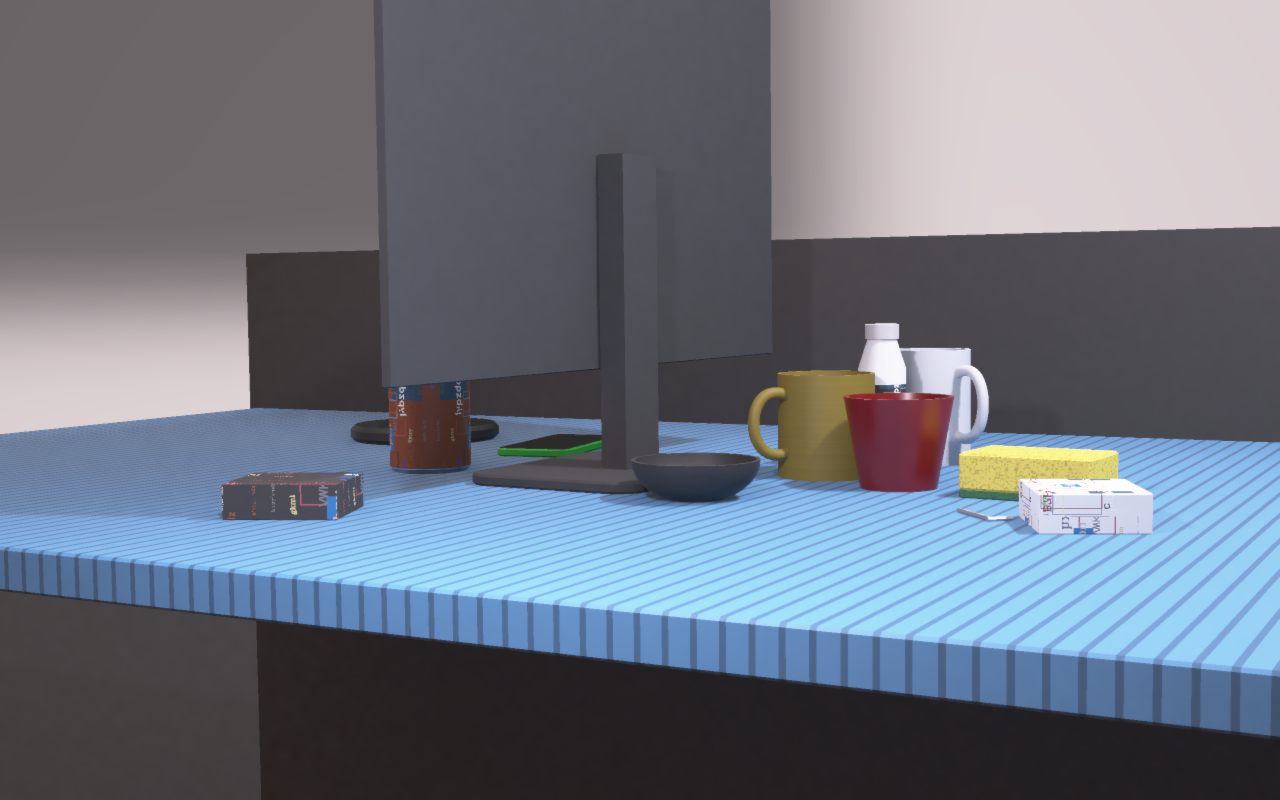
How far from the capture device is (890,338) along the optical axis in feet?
4.751

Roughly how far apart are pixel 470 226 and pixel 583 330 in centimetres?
17.7

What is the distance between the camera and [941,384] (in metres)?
1.497

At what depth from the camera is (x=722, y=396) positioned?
6.500ft

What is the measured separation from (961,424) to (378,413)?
0.958m

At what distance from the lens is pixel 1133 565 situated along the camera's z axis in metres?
0.963

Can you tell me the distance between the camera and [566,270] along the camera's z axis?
1.368 m

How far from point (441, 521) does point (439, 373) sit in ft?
0.385

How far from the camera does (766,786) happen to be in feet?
6.520

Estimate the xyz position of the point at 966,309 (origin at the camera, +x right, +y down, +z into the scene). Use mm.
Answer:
(364, -101, 1827)

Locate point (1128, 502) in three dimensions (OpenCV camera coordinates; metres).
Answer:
(0.322, 0.068, 1.079)

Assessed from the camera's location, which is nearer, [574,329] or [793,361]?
[574,329]

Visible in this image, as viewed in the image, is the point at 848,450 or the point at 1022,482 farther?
the point at 848,450

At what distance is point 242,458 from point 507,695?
0.660 metres

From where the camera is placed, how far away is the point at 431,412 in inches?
58.03

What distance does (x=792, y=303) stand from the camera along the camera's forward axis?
1.929 m

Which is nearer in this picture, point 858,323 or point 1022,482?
point 1022,482

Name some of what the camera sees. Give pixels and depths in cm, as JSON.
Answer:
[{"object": "mug", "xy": [811, 424], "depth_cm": 139.0}, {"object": "hex key", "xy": [984, 516], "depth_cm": 115.2}]
